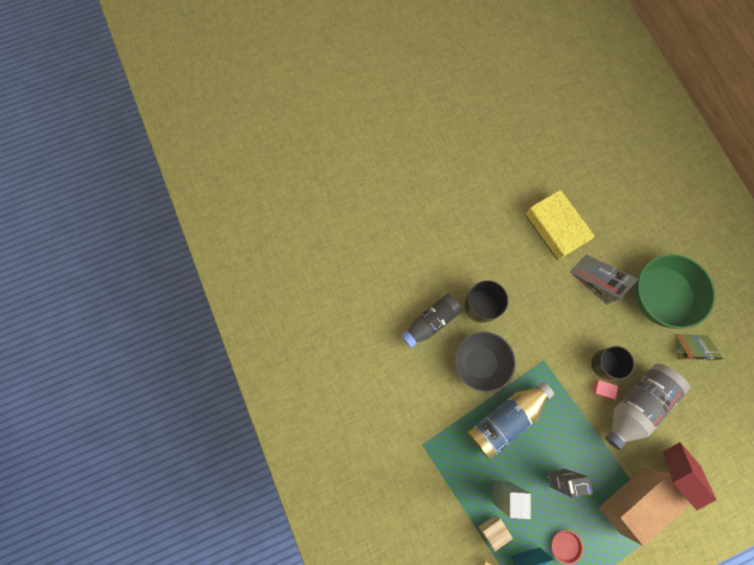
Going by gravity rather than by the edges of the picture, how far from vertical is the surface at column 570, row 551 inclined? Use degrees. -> 89 degrees.
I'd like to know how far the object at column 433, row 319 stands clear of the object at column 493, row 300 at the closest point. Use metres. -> 0.008 m.
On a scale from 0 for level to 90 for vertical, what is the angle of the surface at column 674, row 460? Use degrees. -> 90 degrees.
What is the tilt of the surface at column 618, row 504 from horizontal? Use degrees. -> 90 degrees.
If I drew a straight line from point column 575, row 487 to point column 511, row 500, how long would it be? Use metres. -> 0.110 m.
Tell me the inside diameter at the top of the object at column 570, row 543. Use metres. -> 0.049 m.
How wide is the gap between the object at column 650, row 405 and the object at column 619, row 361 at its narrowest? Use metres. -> 0.024 m.
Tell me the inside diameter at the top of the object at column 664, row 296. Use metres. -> 0.133 m.
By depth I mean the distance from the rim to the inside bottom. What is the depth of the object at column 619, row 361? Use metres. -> 0.048 m.
